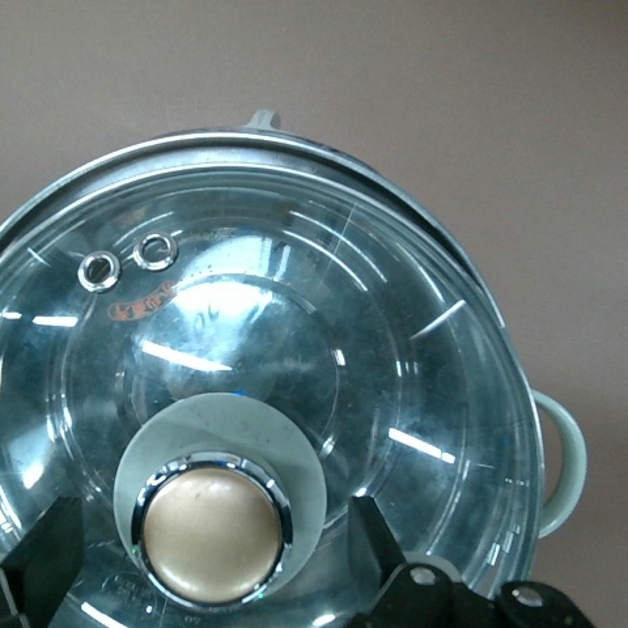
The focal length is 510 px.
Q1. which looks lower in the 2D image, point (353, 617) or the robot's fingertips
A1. In the 2D image, point (353, 617) appears lower than the robot's fingertips.

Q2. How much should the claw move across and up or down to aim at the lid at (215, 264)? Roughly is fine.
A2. The lateral and vertical move bringing the gripper in line with the lid is 0 in left and 3 in up.

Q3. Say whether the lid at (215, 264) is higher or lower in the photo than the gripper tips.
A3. The lid at (215, 264) is higher in the photo.

